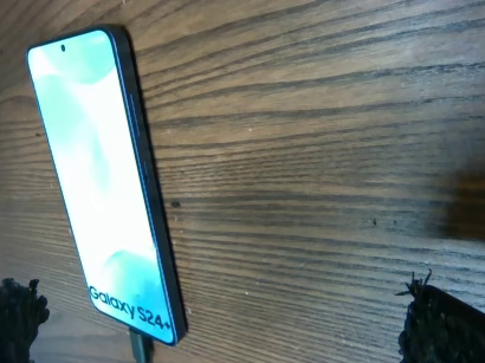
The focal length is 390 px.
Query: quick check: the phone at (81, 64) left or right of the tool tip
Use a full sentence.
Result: To grasp the phone at (81, 64), the jaws have to slide left.
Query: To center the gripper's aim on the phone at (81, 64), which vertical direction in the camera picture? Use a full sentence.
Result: The gripper, to aim squarely at the phone at (81, 64), must move in the image up.
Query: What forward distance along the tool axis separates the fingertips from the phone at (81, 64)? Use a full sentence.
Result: Moving straight along its axis, the tool tip reaches the level of the phone at (81, 64) after 102 millimeters.
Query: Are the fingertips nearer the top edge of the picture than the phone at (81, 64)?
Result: No.
